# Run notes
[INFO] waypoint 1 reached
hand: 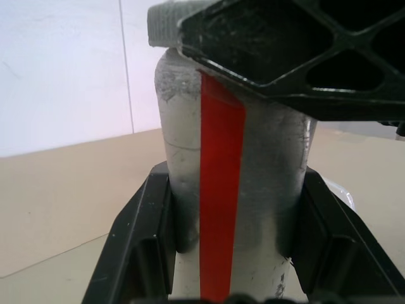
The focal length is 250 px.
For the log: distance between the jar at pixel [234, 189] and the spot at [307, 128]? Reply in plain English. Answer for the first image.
Straight line: 2.4 centimetres.
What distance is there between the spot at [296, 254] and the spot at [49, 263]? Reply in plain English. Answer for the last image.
Looks like 27.5 centimetres.
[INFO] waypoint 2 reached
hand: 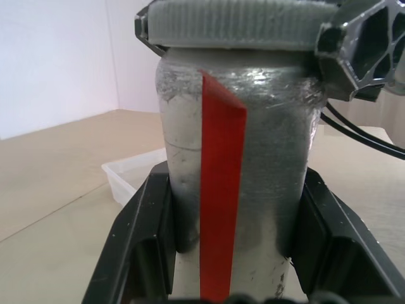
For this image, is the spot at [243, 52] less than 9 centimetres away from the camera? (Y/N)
Y
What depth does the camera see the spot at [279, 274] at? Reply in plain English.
8.0 centimetres or so.
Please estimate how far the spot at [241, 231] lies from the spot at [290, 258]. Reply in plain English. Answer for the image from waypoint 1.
~2.7 centimetres
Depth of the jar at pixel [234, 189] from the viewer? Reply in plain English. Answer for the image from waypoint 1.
Approximately 6.3 centimetres.
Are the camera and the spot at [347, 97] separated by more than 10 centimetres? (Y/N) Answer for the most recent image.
N
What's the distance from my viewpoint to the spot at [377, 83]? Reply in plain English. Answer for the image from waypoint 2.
Depth: 5.9 centimetres.
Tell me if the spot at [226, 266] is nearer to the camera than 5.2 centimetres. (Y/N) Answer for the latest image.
N
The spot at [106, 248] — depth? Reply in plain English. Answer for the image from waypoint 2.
The spot at [106, 248] sits about 6.0 centimetres away.
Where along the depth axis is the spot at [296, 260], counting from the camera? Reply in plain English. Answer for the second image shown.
Maybe 7.5 centimetres.
